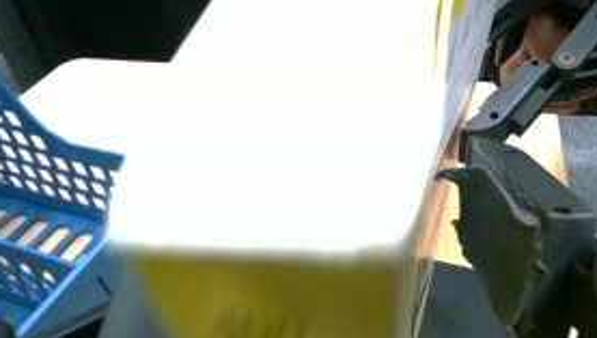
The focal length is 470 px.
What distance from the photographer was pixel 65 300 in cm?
23.3

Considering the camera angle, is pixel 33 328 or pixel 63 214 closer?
pixel 33 328

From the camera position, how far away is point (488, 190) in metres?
0.089

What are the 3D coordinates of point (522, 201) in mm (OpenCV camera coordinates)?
(41, 6, 81)

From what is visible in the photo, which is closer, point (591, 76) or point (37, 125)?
point (591, 76)

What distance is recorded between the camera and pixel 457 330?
0.262 meters

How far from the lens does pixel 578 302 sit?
0.246 ft

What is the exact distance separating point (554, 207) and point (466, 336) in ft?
0.695

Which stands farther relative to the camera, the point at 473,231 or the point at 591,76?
the point at 591,76

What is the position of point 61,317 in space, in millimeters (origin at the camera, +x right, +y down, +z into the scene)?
(-113, 72, 233)

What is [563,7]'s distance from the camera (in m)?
0.207

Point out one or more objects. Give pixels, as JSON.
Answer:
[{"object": "book", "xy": [317, 196]}]

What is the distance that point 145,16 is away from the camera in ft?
4.630

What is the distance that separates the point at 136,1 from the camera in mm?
1387

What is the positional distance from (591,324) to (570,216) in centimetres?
1.8

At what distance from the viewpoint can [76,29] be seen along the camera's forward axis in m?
1.468

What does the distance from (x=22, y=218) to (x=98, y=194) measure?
0.320 feet
